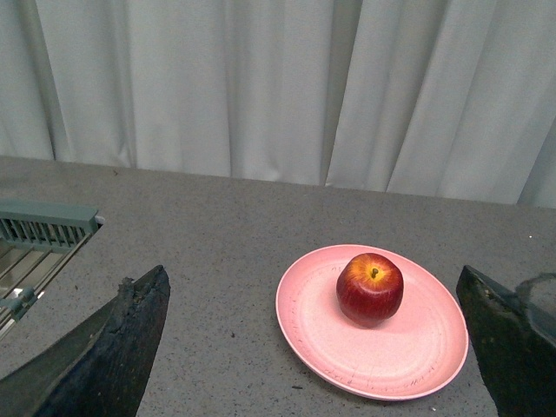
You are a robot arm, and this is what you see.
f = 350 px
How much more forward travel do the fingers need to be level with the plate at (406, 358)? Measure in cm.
17.9
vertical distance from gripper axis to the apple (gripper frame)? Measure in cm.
down: 20.0
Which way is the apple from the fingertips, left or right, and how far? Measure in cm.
right: 9.5
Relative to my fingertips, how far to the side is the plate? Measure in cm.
right: 13.7
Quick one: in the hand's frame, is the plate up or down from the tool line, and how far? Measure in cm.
down: 27.2
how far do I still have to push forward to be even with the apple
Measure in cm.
21.9
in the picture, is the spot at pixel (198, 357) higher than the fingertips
no
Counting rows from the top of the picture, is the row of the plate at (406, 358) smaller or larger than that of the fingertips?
larger
